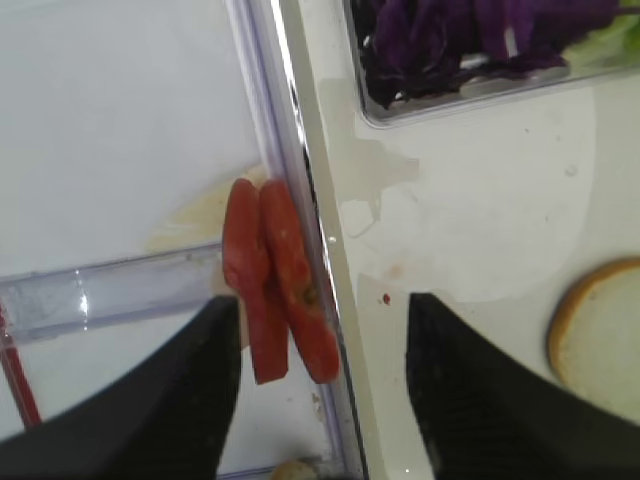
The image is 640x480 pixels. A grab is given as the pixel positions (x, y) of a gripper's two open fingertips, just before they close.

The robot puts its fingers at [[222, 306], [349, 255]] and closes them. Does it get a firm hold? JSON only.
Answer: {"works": true}

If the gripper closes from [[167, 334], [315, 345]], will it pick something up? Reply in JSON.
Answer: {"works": false, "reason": "finger_hits_object"}

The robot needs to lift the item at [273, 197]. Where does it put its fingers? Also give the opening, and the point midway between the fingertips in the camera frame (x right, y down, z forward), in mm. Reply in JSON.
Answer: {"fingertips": [[221, 284], [341, 261]], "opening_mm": 57, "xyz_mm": [-19, 26, 227]}

